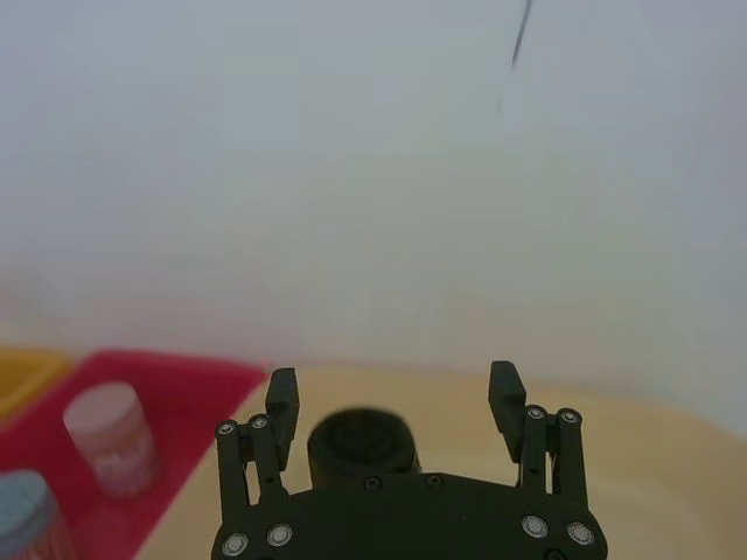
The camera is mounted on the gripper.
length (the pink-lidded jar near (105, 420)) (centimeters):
9.3
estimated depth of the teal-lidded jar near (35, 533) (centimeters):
27.0
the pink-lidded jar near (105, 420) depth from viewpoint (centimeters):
33.2
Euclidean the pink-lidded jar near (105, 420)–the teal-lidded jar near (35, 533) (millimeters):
78
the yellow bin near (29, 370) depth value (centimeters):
42.2
